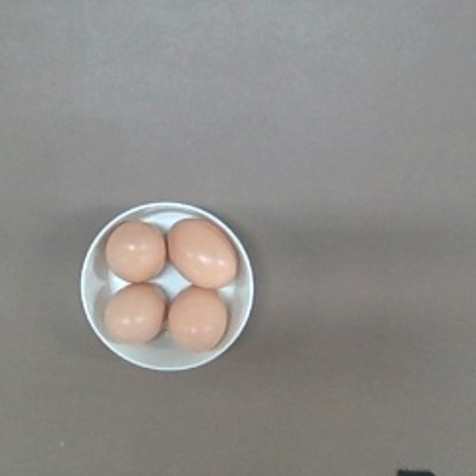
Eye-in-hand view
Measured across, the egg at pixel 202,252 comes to 5.5 centimetres.
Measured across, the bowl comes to 12.1 centimetres.
